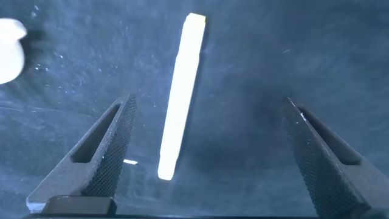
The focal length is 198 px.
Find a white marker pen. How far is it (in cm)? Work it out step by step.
Location: (181, 96)
Edge pixels: (170, 95), (191, 98)
Span in the image = sqrt((191 - 170)**2 + (98 - 95)**2) = 21 px
Real span ~ 1.8 cm
Distance from the camera = focal length * real span / span in the image = 198 * 1.8 / 21 = 17.0 cm
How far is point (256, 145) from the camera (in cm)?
18.8
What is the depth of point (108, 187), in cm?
8.4
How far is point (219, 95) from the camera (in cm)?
16.8
